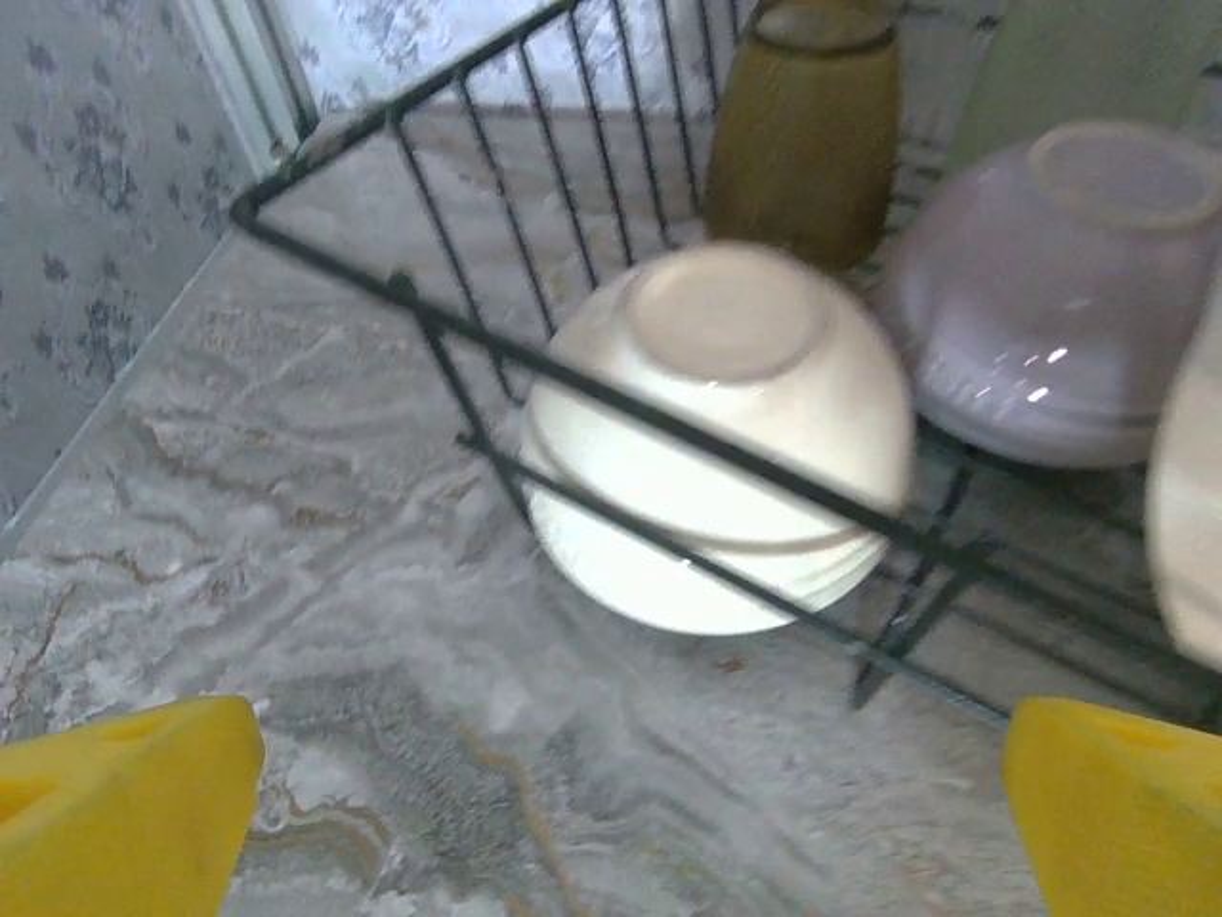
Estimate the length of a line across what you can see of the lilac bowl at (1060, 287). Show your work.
Physical span ≈ 10.1 cm
Opposite edges: (982, 447), (1107, 123)
Apparent span = sqrt((1107 - 982)^2 + (447 - 123)^2) = 347 px
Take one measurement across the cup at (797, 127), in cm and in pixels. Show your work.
Physical span ≈ 6.7 cm
Opposite edges: (718, 114), (898, 144)
Apparent span = sqrt((898 - 718)^2 + (144 - 114)^2) = 182 px
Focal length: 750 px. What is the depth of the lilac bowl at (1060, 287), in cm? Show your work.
Depth = focal length * physical span / apparent span = 750 * 10.1 / 347 = 21.8 cm
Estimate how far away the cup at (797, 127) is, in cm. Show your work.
Depth = focal length * physical span / apparent span = 750 * 6.7 / 182 = 27.6 cm
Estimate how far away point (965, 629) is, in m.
0.225
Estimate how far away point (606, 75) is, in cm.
42.3
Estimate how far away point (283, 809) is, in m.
0.200
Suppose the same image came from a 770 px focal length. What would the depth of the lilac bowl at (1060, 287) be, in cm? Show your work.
Depth = focal length * physical span / apparent span = 770 * 10.1 / 347 = 22.4 cm
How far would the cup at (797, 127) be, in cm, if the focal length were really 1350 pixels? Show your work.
Depth = focal length * physical span / apparent span = 1350 * 6.7 / 182 = 49.7 cm
